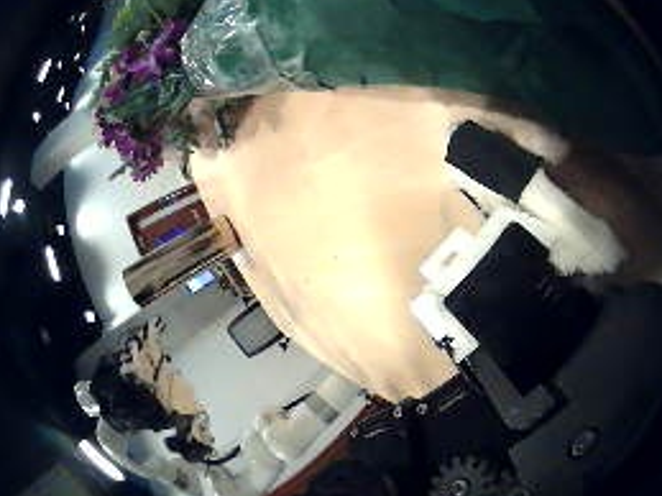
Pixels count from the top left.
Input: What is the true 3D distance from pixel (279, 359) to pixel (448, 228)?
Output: Best guess: 248 centimeters.
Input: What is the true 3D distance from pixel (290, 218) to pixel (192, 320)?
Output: Best guess: 257 centimeters.
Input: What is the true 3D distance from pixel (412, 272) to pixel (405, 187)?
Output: Best guess: 5 centimeters.
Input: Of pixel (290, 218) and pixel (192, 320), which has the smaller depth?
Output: Pixel (290, 218), by the look of it.
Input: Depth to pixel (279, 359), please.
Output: Depth: 208 centimeters.
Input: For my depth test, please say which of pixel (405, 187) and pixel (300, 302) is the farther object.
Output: Pixel (300, 302) is further.
